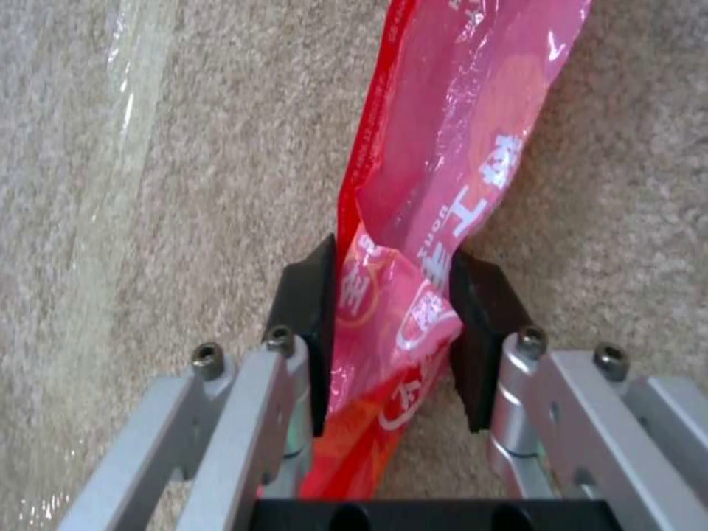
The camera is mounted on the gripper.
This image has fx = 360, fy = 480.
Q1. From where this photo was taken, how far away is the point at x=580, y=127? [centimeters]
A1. 10.1

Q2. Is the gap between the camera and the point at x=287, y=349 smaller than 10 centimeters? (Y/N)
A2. Y

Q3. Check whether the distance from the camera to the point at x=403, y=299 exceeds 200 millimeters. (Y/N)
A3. N

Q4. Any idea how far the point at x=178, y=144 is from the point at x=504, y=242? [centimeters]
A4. 13.7

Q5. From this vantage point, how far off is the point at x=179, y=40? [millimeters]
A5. 158

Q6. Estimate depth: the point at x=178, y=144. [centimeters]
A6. 15.8

